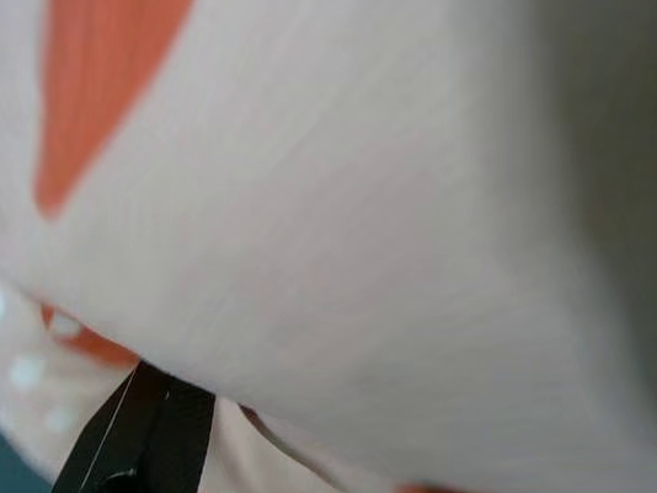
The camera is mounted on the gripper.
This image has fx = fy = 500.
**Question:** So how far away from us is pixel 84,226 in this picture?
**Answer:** Approximately 6.6 centimetres.

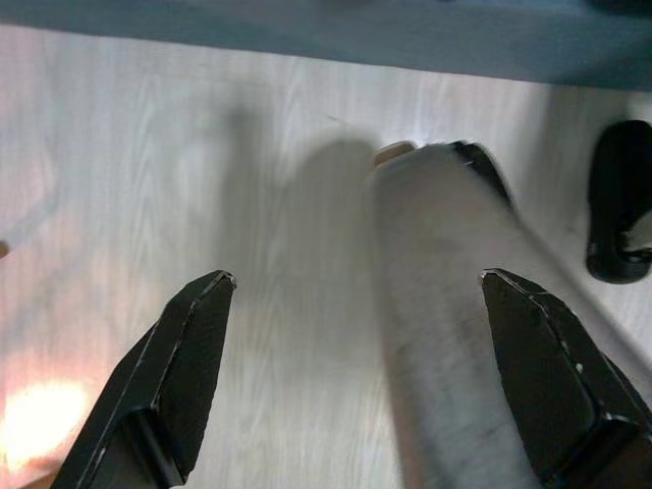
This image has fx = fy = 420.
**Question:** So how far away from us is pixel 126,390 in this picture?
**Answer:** Approximately 6.8 centimetres.

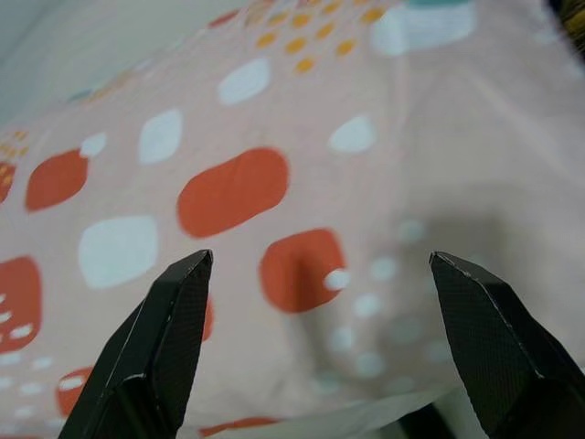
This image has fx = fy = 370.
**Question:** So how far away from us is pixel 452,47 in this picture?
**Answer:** Approximately 16.6 centimetres.

